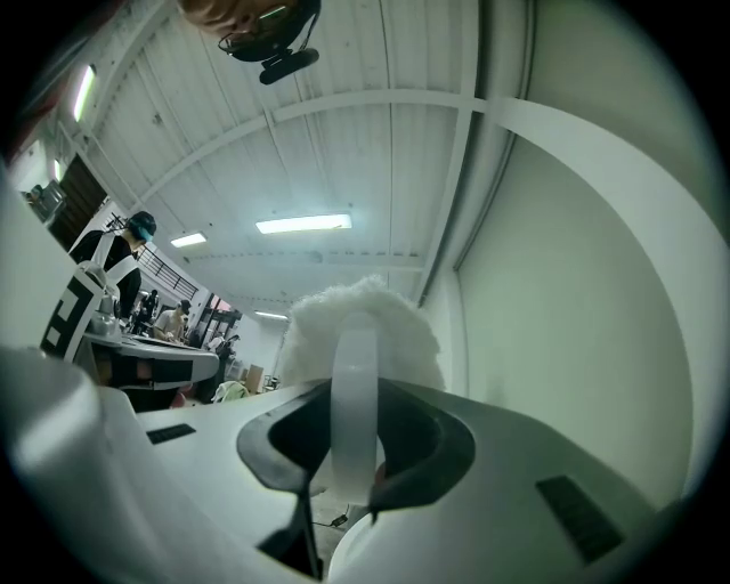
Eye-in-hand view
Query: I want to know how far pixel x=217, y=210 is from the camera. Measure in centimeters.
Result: 197.9 centimeters.
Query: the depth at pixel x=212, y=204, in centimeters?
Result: That's 189.1 centimeters.
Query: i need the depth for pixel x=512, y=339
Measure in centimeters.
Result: Maybe 89.7 centimeters.
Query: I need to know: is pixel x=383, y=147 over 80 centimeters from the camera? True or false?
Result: True
